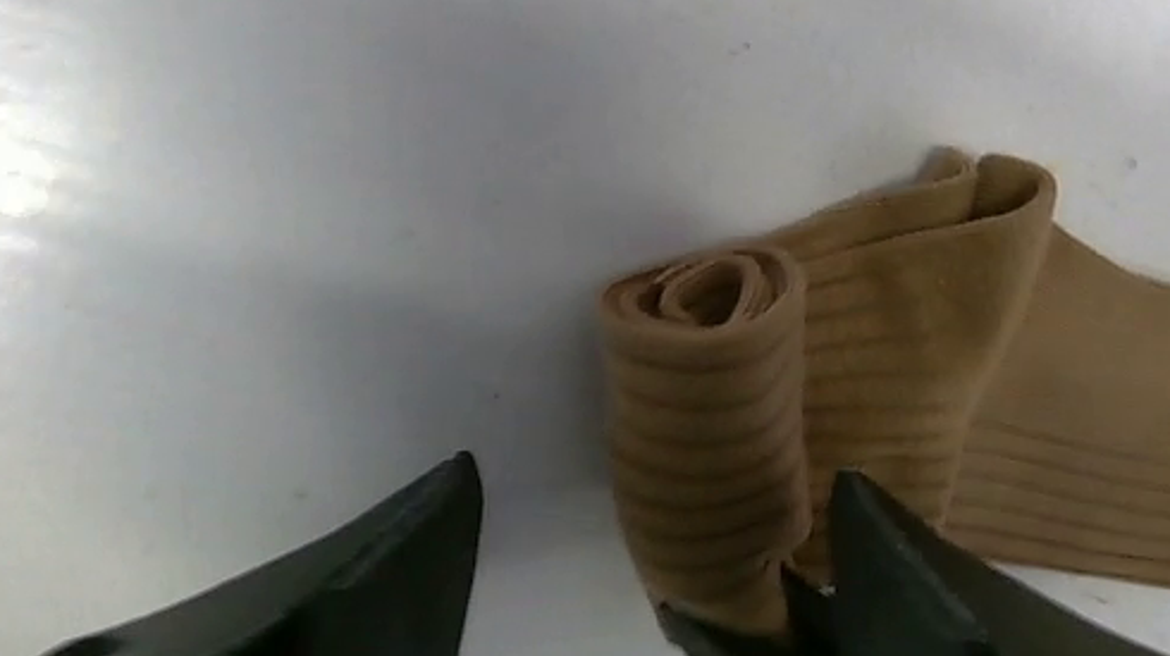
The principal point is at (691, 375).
Prompt: Provide the 3D position vector of the short roll in the camera's frame, axes x right, y down, z forward, in millimetres.
Response: (3, 7, 149)

